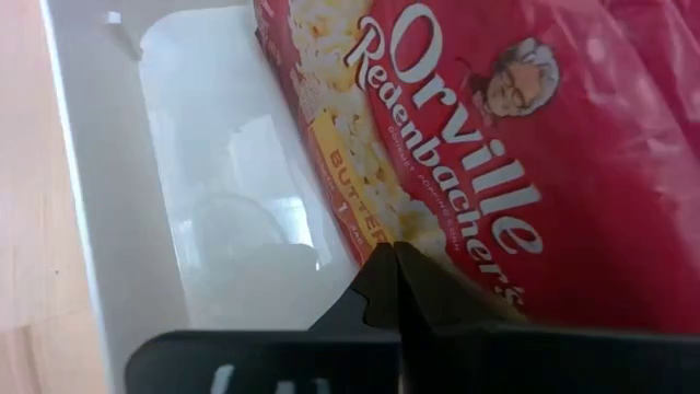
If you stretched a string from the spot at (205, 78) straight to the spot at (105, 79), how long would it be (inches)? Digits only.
1.3
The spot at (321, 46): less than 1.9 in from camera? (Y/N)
N
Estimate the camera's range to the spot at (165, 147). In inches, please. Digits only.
5.1
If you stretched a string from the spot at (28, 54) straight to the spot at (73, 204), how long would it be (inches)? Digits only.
2.2
